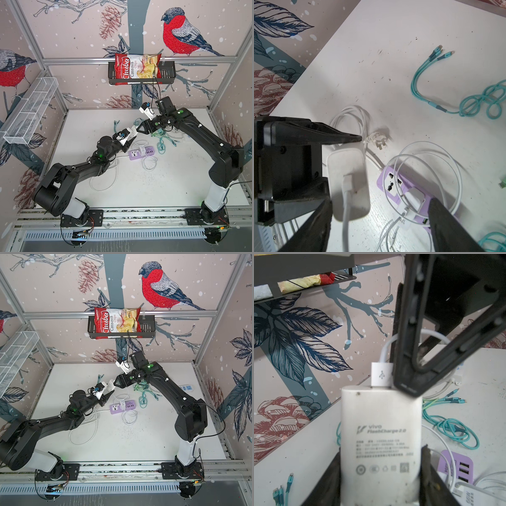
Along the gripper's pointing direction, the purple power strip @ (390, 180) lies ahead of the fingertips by 15.0 cm.
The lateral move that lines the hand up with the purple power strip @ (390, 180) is 2.0 cm right.
